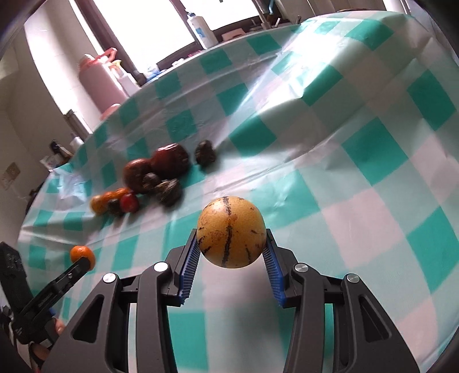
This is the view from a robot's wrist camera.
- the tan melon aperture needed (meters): 0.041
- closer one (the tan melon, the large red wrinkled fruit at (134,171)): tan melon
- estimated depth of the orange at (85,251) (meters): 0.163
